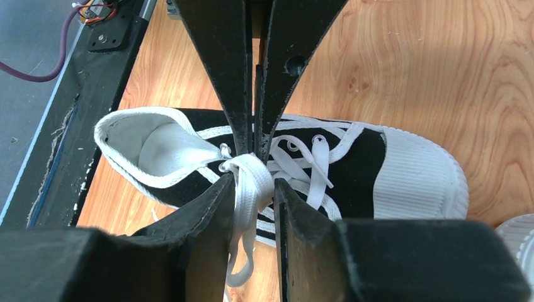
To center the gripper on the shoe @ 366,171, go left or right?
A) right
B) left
A)
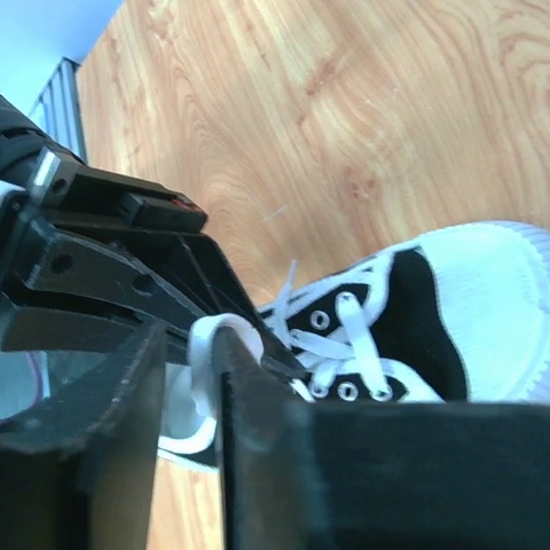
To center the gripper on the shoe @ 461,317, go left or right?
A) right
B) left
A)
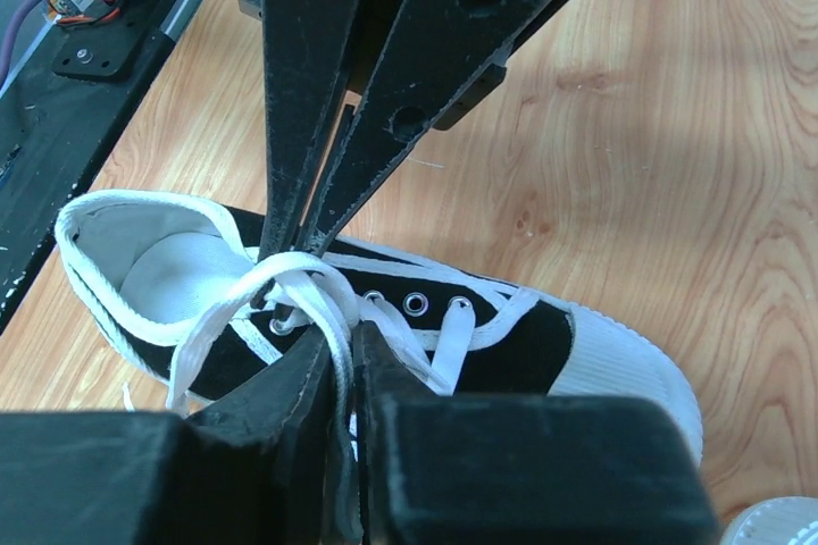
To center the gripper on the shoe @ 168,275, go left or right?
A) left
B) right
A)
